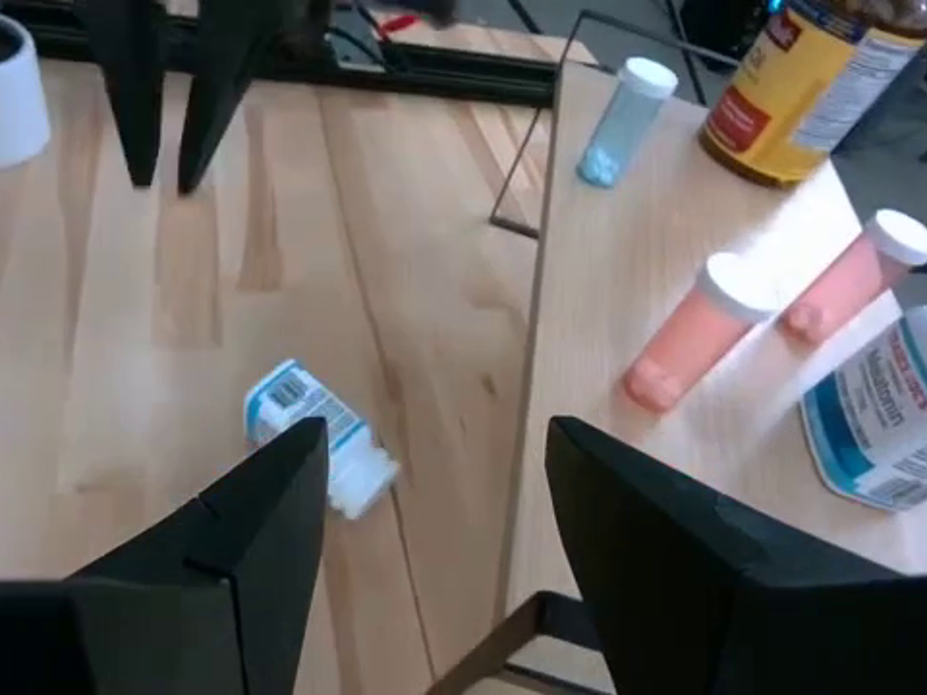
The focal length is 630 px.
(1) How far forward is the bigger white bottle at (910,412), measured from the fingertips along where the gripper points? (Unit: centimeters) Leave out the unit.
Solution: 9.7
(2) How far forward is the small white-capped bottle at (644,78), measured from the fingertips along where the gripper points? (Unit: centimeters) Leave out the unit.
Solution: 23.2
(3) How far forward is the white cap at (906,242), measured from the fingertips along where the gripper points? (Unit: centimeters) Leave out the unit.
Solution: 16.1
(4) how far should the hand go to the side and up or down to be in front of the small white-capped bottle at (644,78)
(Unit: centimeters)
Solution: right by 11.0, up by 6.9
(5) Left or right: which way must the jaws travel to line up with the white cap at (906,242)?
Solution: right
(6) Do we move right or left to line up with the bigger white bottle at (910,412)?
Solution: right
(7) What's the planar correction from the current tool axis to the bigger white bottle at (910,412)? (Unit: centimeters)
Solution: right by 16.8, down by 4.2
